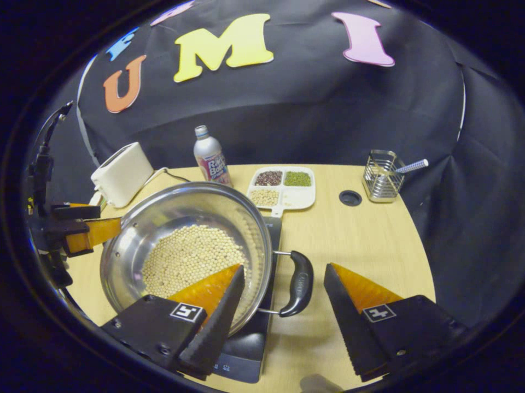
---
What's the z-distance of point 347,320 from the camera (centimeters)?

7.0

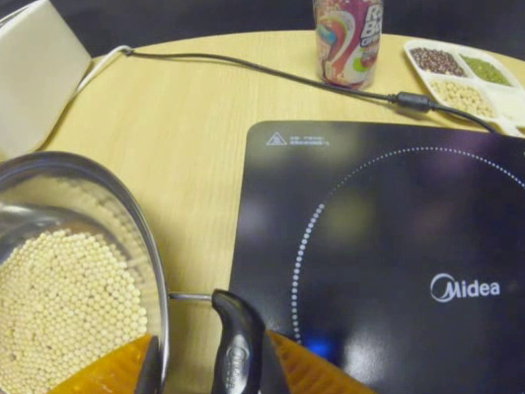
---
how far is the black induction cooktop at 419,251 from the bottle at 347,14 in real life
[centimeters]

22.6

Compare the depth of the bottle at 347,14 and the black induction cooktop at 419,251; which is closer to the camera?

black induction cooktop

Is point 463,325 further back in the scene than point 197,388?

No

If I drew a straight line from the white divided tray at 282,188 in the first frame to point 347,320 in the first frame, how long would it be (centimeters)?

34.4

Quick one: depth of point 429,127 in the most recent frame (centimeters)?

21.9

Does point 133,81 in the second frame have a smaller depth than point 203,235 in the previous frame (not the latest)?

No

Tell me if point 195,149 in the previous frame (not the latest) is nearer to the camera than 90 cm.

Yes

